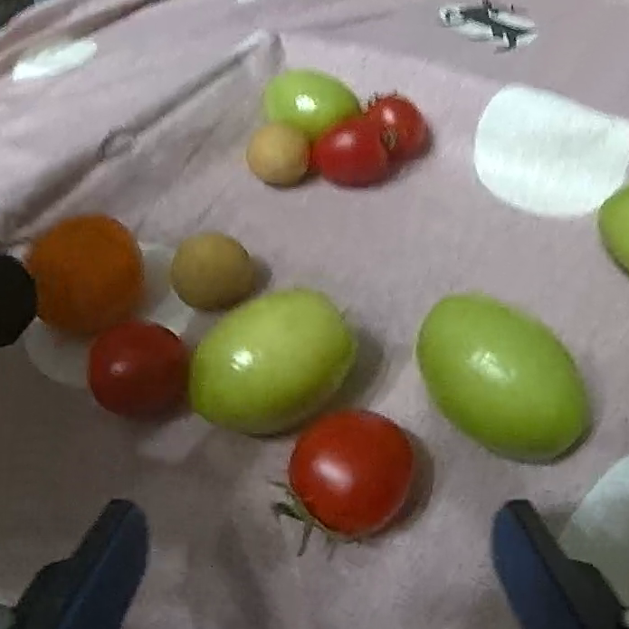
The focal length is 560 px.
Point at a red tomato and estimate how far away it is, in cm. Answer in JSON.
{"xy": [350, 470], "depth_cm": 12.2}
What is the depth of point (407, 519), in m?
0.137
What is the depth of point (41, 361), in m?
0.178
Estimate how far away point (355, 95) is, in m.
0.226
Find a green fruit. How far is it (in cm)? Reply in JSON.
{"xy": [312, 100], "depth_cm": 22.1}
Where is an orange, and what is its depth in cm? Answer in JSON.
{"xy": [86, 271], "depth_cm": 16.7}
